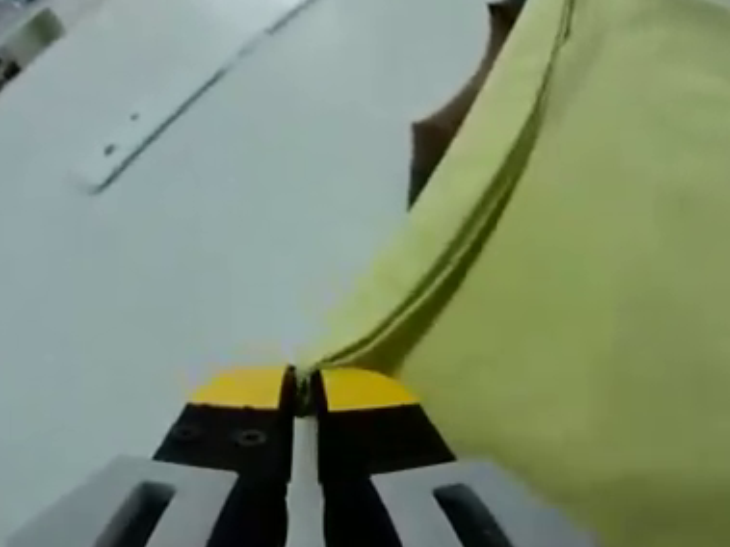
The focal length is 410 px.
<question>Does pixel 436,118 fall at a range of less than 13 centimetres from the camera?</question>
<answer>no</answer>
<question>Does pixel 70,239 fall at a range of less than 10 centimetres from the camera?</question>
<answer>no</answer>
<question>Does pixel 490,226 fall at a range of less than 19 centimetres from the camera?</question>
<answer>yes</answer>
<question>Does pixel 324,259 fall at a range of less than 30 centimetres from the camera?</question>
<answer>yes</answer>
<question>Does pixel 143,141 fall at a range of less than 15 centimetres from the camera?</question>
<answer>no</answer>
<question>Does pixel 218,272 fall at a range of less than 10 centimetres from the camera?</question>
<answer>no</answer>
